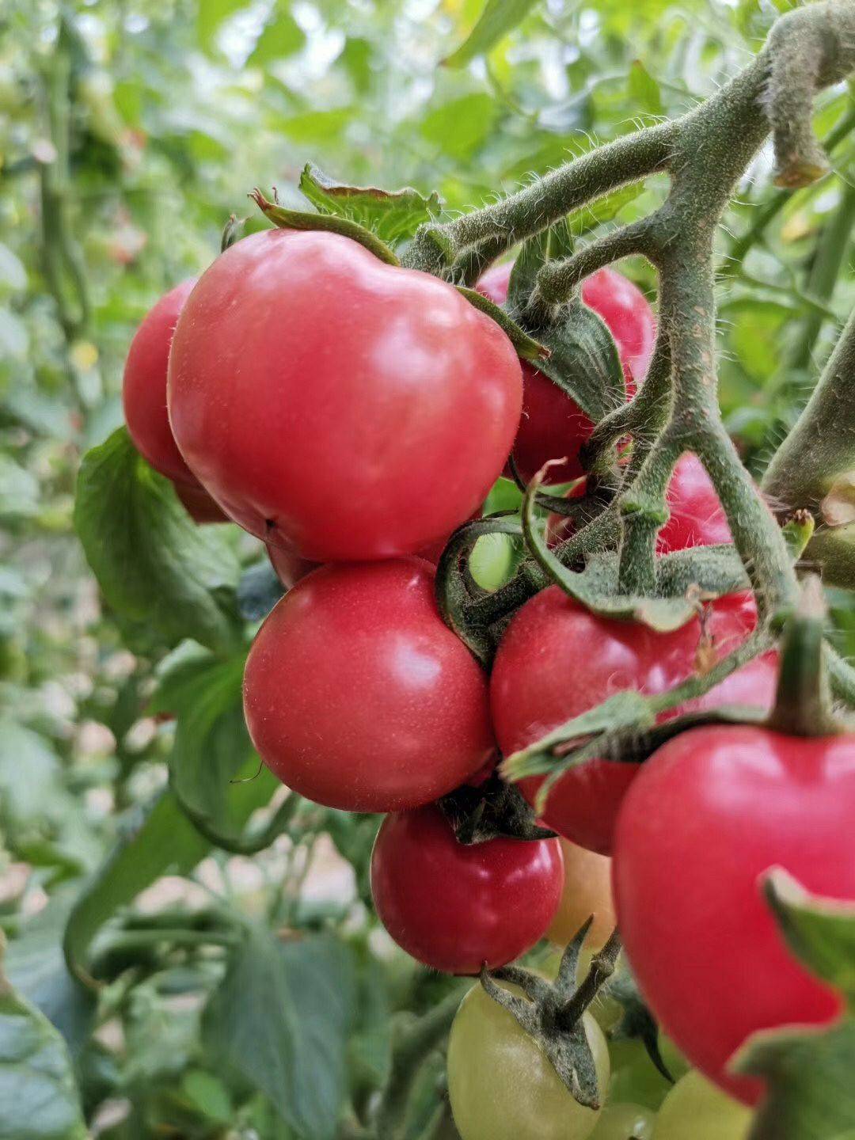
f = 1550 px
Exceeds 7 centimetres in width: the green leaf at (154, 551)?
no

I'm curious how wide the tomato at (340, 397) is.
Roughly 5.8 centimetres.

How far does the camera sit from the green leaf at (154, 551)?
Depth: 36.8 centimetres.

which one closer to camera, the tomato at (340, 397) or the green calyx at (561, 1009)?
The tomato, by the look of it.

